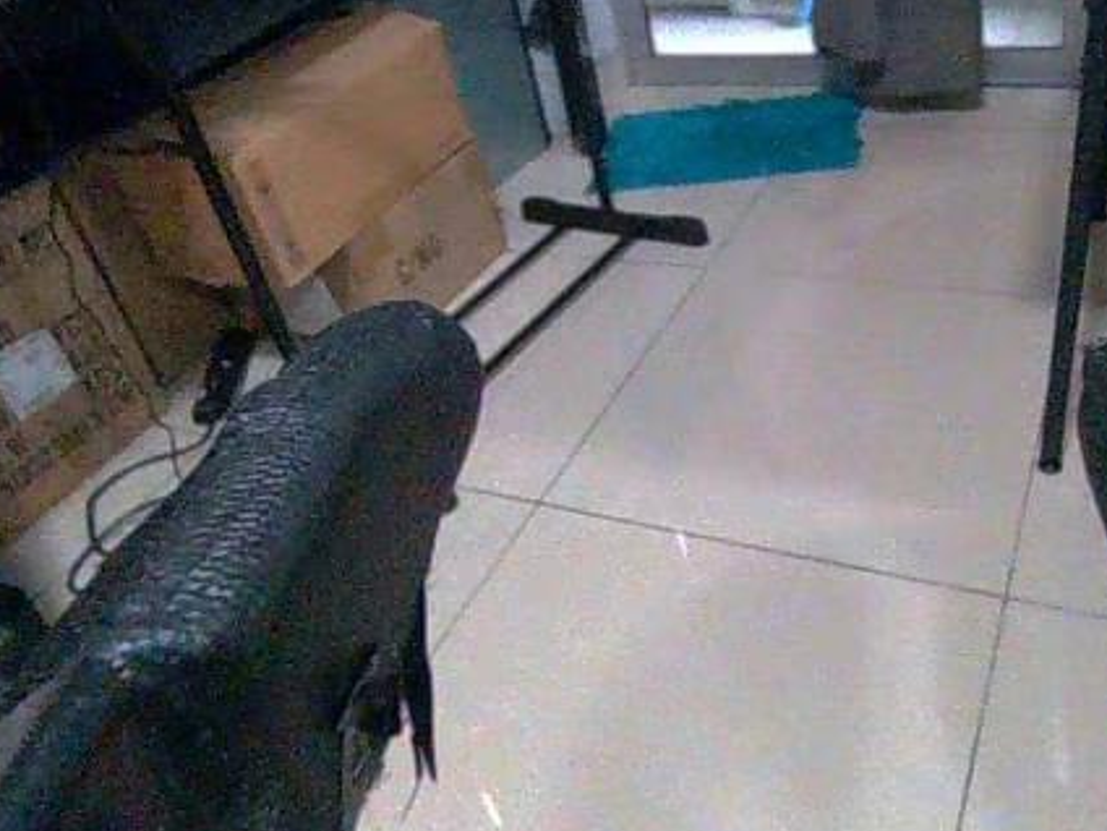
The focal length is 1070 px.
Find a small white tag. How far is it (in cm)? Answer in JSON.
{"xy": [27, 372], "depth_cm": 129.4}
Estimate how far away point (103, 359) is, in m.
1.38
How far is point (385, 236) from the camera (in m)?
1.47
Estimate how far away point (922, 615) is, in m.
1.05
